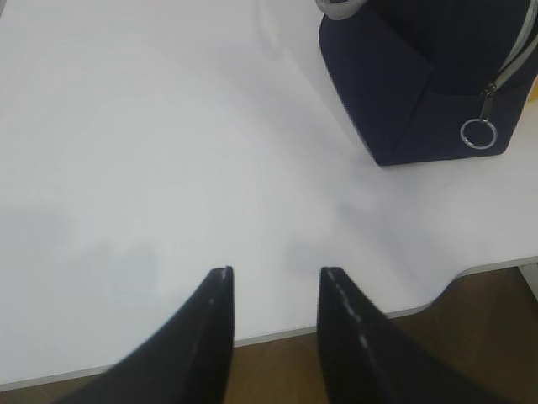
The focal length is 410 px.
(1) in gripper frame, up/down to the bag at (434,77)?
(1) down by 45 mm
(2) up by 45 mm
Solution: 2
(2) Would the gripper still be short of the grey handle strap at (339,14) after advancing 300 mm in the direction it points?
(1) Yes
(2) No
Solution: 2
(3) Sideways, where's the zipper at (518,56) compared to the fingertips?
(1) right by 160 mm
(2) left by 160 mm
Solution: 1
(4) Relative to the TCP, is the bag at (434,77) off to the right?
(1) Yes
(2) No
Solution: 1
(5) Is the grey handle strap at (339,14) leftward or rightward of the gripper?
(1) right
(2) left
Solution: 1
(6) Question for the scene: gripper goes 400 mm ahead in its facing direction — is the zipper at (518,56) still beyond it?
(1) Yes
(2) No
Solution: 2
(7) Say the depth of the bag at (434,77).
(1) 178 mm
(2) 279 mm
Solution: 2
